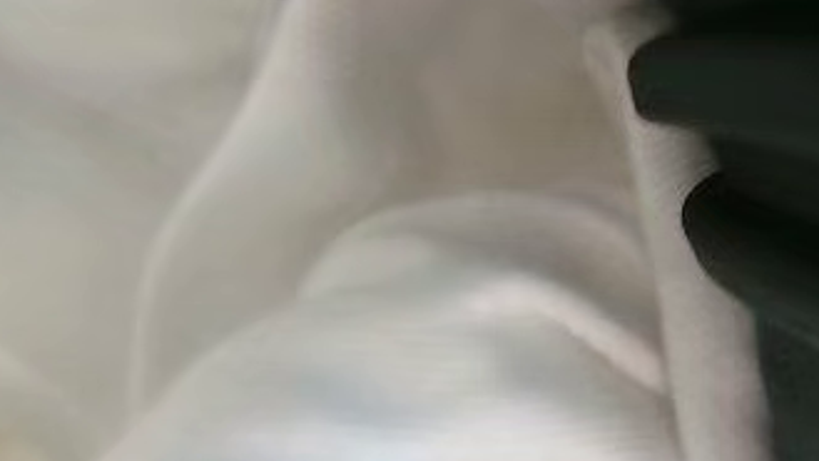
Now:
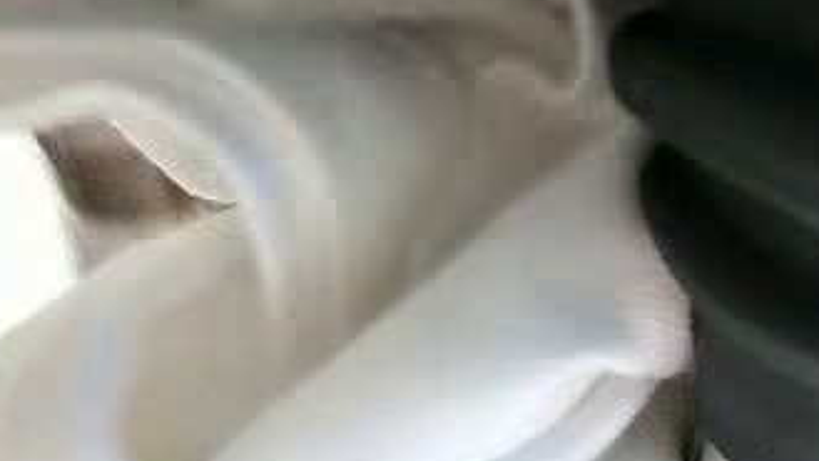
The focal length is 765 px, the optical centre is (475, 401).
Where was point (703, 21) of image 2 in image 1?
on the gripper
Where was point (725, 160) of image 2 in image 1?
on the gripper
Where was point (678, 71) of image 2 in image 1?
on the gripper
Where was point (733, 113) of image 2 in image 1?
on the gripper
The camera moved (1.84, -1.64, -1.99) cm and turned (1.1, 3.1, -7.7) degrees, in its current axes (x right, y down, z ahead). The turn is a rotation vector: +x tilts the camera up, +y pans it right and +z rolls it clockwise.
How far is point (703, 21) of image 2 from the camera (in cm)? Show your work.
Same point in image 1: it moves with the camera, so can't triangulate
Depth ≈ 6.4 cm
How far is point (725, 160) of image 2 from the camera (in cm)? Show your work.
Same point in image 1: it moves with the camera, so can't triangulate
Depth ≈ 6.4 cm
